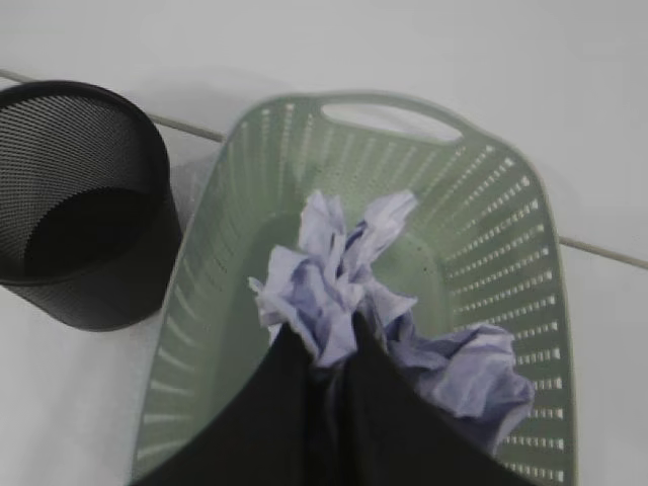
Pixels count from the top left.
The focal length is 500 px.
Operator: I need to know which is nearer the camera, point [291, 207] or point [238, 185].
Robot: point [238, 185]
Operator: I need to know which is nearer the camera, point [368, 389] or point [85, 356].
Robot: point [368, 389]
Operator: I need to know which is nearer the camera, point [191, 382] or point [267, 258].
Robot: point [191, 382]
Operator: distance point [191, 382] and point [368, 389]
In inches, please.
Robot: 6.6 in
